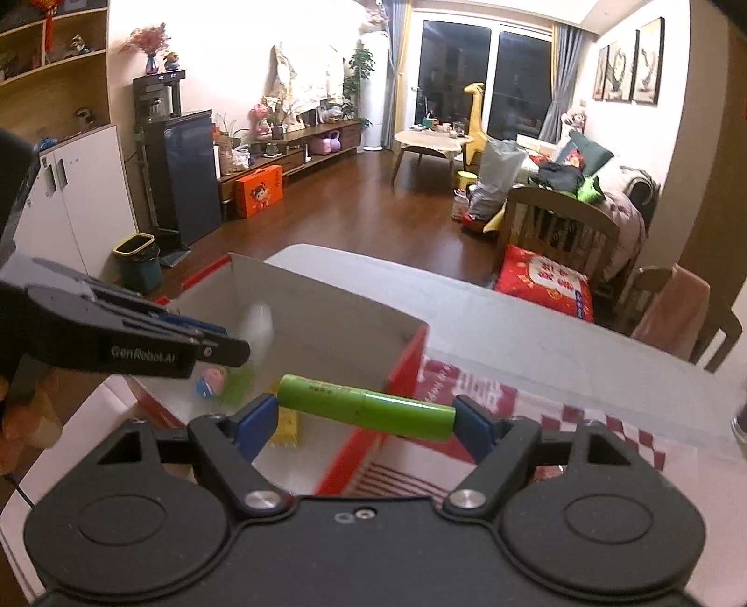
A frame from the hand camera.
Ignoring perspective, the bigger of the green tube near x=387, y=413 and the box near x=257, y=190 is the box.
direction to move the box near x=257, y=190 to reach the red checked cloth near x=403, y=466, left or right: right
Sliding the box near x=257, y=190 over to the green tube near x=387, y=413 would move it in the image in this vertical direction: down.
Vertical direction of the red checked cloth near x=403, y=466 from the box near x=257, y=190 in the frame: down
